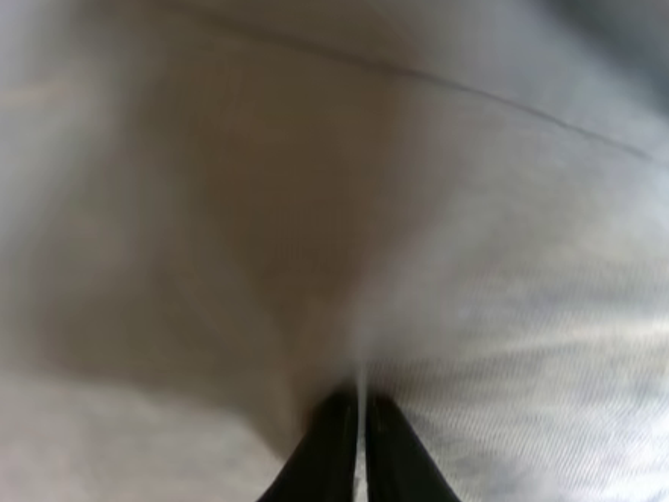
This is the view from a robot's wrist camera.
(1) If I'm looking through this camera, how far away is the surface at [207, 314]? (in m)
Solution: Close to 0.089 m.
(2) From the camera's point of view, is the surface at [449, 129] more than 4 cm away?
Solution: Yes
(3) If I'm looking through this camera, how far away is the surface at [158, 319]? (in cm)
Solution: I'd say 8.9 cm.
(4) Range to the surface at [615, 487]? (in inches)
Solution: Its depth is about 4.0 in.
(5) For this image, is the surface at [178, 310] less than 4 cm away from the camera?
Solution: No
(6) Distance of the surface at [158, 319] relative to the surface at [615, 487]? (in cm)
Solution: Roughly 9.8 cm.
